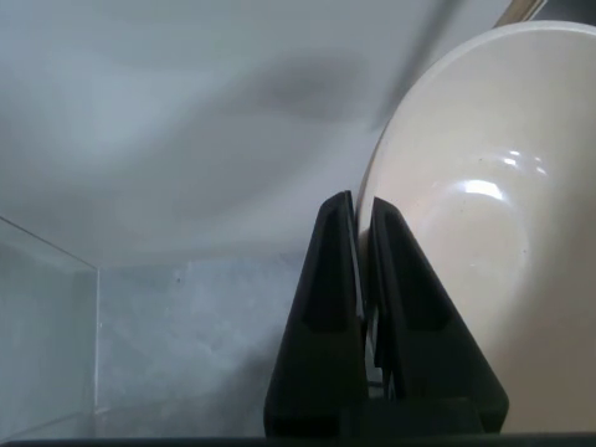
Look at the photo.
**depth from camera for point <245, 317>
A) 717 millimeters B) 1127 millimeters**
A

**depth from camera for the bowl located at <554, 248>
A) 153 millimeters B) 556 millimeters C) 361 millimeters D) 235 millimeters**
A

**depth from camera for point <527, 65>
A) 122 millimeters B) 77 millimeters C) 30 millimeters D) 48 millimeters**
A

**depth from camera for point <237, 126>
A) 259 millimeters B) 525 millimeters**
A

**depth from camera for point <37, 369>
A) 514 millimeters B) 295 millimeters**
A

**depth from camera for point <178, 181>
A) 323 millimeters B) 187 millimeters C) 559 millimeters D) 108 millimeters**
A

